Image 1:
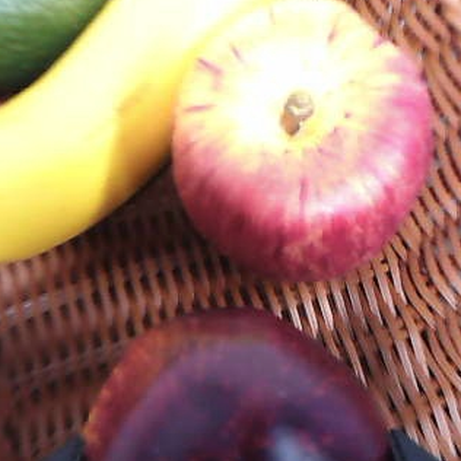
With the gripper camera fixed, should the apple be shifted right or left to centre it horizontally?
Left.

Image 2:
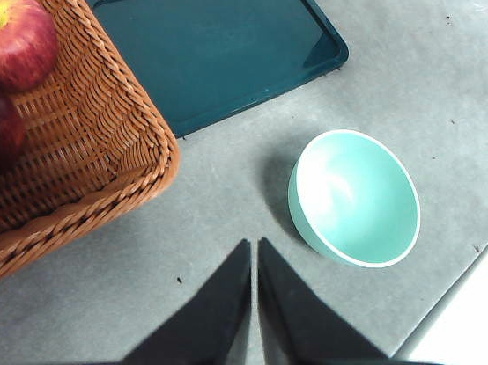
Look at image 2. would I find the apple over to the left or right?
Left.

